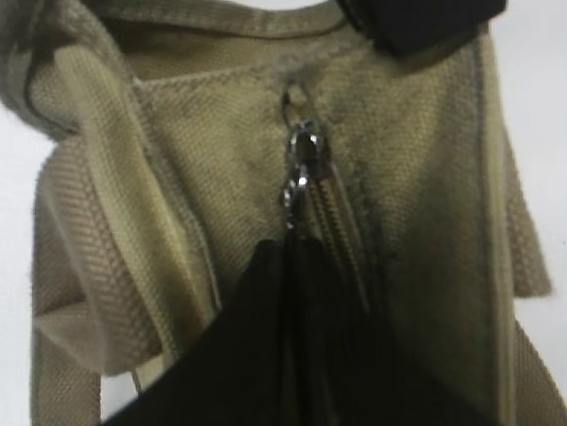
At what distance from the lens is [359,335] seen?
82mm

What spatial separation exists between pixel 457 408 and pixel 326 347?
0.021 m

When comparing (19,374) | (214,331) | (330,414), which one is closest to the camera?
(330,414)

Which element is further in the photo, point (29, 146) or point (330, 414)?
point (29, 146)

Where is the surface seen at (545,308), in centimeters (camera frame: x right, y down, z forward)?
(14.8, 5.4, 29.7)

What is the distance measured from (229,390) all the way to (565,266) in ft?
0.948

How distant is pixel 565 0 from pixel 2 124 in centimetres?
36.4

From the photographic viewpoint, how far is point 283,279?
4.06 inches

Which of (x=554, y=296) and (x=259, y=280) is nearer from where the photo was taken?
(x=259, y=280)

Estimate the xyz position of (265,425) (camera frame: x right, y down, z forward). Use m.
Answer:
(-0.002, 0.024, 0.061)

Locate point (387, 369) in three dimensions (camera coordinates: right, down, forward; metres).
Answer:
(0.014, 0.021, 0.073)

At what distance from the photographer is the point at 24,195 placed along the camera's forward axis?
0.273 metres

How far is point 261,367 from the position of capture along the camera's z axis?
75 mm

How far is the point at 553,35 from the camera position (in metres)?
0.340

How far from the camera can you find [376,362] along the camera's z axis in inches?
2.93

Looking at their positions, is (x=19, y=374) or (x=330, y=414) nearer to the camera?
(x=330, y=414)

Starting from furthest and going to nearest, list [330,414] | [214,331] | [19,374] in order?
1. [19,374]
2. [214,331]
3. [330,414]

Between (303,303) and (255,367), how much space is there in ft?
0.071

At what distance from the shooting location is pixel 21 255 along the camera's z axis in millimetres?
266

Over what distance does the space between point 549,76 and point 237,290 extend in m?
0.314

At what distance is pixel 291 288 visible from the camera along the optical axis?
10.9 centimetres

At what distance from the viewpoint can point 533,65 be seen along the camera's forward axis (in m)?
0.332
